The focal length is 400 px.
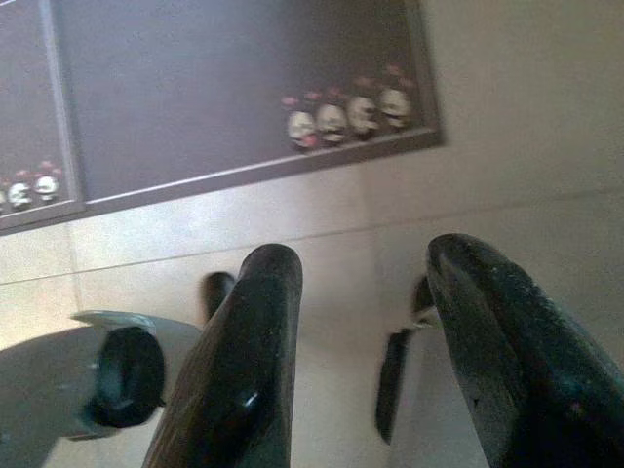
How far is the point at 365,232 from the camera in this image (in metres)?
0.617

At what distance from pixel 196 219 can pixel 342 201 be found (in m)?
0.248

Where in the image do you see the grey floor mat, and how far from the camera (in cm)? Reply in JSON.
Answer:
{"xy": [224, 89], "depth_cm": 64.2}

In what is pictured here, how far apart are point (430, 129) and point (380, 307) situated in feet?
0.925

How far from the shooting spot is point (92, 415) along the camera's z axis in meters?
0.311

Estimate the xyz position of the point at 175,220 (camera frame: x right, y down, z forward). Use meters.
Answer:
(-0.236, -0.012, 0.671)

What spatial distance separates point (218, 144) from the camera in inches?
25.58

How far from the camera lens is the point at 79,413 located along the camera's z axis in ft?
0.990

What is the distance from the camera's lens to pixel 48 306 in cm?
72.8

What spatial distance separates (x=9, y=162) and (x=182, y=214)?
1.198 ft

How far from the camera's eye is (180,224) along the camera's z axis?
66.9 centimetres

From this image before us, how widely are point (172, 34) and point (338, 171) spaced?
1.192 ft

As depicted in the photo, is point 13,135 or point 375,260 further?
point 13,135

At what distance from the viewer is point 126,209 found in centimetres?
68.7

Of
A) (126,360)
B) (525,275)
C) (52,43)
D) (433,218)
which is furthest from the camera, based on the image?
(52,43)

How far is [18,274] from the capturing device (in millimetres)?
740

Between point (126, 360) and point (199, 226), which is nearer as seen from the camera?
point (126, 360)

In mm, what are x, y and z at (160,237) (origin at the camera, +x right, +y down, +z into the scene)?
(-265, 16, 677)
